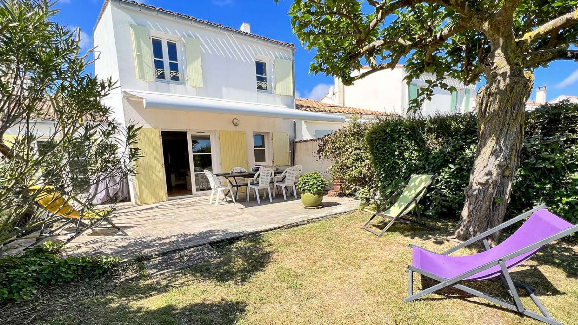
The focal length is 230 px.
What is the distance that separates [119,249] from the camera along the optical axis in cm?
408

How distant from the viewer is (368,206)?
261 inches

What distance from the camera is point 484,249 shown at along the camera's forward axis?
3.90m

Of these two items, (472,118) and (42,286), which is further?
(472,118)

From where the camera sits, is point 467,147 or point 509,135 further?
point 467,147

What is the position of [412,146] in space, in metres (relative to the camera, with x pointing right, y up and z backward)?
(3.03, 0.40, -5.66)

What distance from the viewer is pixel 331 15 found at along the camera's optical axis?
13.5 ft

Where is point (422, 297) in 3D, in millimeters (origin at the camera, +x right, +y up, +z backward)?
(1573, -1591, -2692)

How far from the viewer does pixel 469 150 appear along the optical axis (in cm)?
474

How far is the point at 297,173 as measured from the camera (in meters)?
8.66

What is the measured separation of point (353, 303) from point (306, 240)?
1897 mm

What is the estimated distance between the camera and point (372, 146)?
21.3ft

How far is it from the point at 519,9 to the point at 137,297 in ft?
26.2

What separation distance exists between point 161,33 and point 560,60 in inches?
402

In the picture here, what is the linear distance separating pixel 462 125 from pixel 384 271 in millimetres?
3680

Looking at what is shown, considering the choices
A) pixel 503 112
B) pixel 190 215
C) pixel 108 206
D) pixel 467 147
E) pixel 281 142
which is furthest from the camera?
pixel 281 142

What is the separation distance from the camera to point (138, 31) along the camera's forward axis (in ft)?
24.4

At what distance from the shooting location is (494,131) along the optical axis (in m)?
3.74

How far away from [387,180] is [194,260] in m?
4.95

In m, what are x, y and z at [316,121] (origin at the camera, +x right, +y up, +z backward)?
(1.16, 1.71, -9.67)

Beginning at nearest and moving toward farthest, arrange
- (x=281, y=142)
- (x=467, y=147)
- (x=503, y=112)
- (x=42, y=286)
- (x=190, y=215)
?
(x=42, y=286)
(x=503, y=112)
(x=467, y=147)
(x=190, y=215)
(x=281, y=142)

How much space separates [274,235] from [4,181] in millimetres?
3770
